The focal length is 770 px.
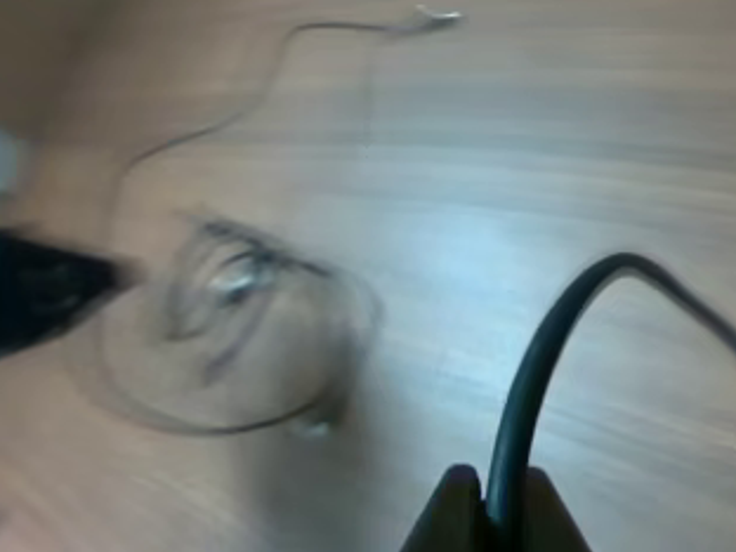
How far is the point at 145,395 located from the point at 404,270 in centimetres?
26.3

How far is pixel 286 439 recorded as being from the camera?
550mm

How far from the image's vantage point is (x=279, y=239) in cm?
62.4

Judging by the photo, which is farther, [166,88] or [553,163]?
[166,88]

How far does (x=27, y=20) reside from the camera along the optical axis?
985 mm

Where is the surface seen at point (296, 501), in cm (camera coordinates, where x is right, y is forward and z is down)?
(-4.4, 52.6, 14.6)

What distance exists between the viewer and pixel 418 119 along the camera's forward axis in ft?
1.869

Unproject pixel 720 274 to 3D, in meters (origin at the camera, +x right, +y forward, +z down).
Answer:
(0.188, 0.385, 0.000)

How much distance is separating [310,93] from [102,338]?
0.941 ft

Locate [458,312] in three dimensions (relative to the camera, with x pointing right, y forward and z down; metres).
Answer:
(0.059, 0.488, 0.023)

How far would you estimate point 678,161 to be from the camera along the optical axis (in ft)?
1.383

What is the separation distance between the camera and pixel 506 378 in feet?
1.480

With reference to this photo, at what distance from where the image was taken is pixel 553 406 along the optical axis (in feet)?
1.398

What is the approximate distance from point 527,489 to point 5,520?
2.439 feet

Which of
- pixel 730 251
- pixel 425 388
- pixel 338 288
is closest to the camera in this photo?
pixel 730 251

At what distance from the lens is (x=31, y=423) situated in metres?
0.756

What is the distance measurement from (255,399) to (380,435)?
121 mm

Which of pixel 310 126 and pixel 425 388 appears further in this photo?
pixel 310 126

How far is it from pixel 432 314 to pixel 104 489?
1.060ft

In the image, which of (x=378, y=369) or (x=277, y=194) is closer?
(x=378, y=369)

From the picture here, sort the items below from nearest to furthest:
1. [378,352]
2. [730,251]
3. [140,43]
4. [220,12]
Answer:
1. [730,251]
2. [378,352]
3. [220,12]
4. [140,43]

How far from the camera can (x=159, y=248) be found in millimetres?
725

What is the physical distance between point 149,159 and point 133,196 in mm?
40
